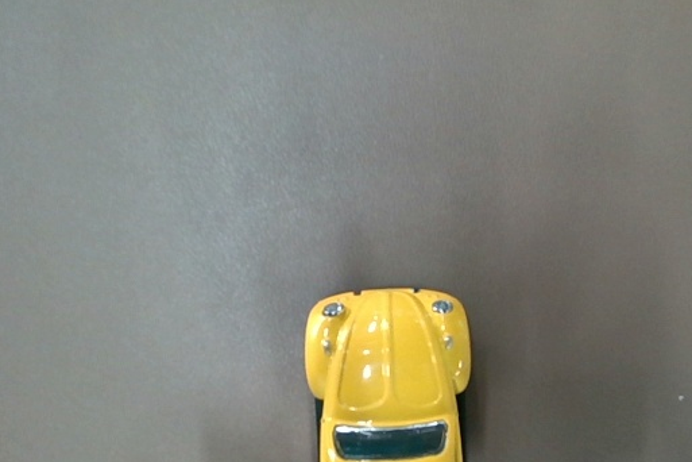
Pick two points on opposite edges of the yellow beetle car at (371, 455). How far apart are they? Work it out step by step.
Real span ~ 3.5 cm
Edge pixels: (320, 455), (462, 455)
Span in the image = 462 - 320 = 142 px
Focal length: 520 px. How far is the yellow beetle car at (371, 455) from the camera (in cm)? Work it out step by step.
Depth = focal length * real span / span in the image = 520 * 3.5 / 142 = 12.8 cm
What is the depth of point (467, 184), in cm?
16.1
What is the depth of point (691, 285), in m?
0.171
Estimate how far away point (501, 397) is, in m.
0.168
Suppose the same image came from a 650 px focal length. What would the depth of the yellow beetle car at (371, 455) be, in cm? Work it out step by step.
Depth = focal length * real span / span in the image = 650 * 3.5 / 142 = 16.0 cm
